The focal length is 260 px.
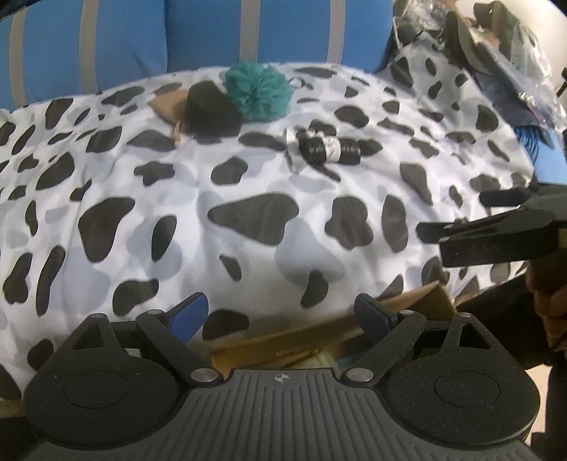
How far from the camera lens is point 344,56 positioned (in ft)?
1.846

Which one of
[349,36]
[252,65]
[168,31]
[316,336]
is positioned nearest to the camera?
[316,336]

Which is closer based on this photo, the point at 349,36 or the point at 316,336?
the point at 316,336

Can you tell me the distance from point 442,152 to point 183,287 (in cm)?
48.9

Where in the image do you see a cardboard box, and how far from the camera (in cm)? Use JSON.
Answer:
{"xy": [329, 329], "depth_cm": 24.8}

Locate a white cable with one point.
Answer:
(329, 149)

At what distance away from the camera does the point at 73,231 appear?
0.830 feet

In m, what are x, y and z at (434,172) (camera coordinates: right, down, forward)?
(0.269, -0.112, 0.397)

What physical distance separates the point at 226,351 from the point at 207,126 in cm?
32.1

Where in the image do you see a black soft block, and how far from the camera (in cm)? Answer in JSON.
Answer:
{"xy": [212, 113], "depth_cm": 35.0}

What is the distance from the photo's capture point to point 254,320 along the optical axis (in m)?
0.262

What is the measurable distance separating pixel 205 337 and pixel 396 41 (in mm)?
811

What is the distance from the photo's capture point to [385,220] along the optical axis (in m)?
0.329

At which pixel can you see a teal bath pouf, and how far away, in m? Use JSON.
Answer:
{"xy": [258, 90], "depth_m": 0.380}

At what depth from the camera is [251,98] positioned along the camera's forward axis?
390 millimetres

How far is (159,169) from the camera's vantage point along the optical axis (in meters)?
0.329

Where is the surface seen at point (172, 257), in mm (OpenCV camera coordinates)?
(-116, 23, 262)

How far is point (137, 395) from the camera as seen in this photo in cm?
4.9

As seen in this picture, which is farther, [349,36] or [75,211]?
[349,36]

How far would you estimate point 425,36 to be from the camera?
0.471 metres

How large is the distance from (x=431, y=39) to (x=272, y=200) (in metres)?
0.654
